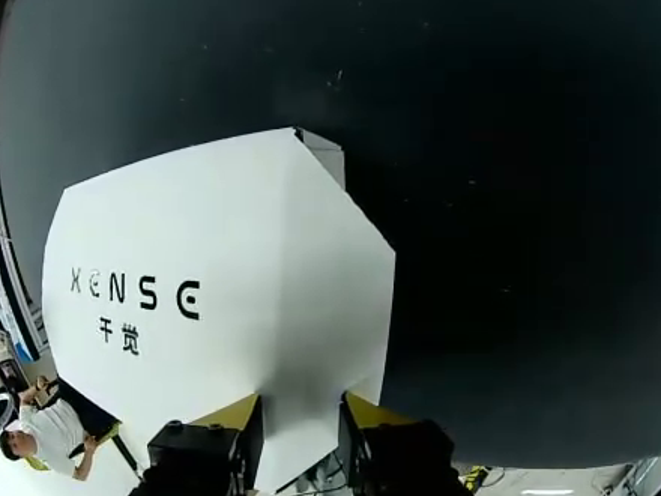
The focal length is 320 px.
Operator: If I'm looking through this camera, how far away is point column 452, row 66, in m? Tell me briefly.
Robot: Around 0.108 m.
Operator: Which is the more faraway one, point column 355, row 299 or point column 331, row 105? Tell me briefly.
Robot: Point column 331, row 105 is further away.
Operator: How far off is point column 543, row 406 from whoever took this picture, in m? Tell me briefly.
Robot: 0.125 m or so.
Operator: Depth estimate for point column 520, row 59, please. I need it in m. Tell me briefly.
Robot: Estimated at 0.096 m.
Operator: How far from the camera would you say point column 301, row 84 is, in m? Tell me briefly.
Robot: Approximately 0.134 m.
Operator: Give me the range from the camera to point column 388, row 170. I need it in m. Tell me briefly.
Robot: 0.131 m or so.
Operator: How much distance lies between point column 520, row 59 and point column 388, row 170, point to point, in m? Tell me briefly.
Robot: Roughly 0.080 m in a straight line.
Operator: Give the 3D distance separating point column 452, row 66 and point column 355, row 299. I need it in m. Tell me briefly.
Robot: Somewhere around 0.103 m.
